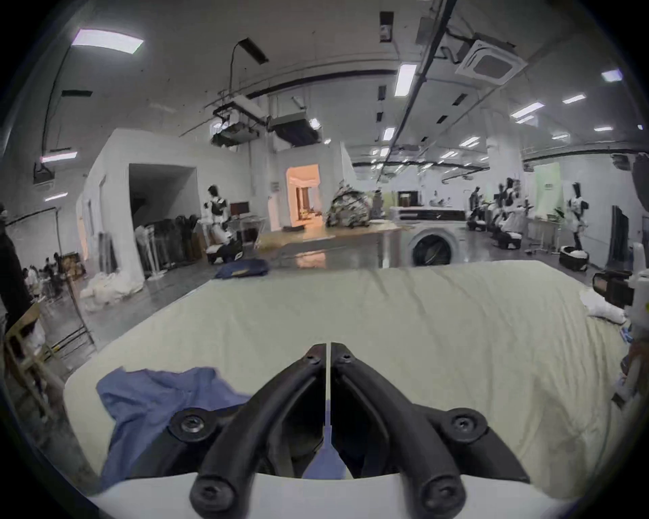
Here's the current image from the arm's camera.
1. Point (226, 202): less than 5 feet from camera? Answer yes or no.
No.
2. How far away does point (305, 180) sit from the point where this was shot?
22 feet.
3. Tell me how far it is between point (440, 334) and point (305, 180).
23 feet.
